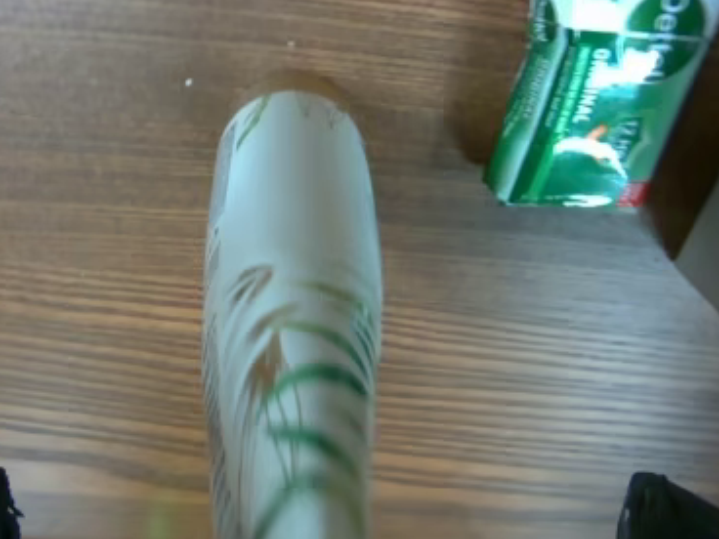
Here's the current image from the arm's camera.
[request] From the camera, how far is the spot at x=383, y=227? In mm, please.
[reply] 261 mm
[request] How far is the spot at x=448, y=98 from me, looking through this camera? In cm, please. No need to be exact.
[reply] 23 cm
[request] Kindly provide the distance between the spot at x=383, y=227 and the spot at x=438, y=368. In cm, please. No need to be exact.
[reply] 8 cm
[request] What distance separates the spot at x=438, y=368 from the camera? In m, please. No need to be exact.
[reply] 0.31 m
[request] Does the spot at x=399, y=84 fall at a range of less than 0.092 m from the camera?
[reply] no
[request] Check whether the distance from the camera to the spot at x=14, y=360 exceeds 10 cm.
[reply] yes
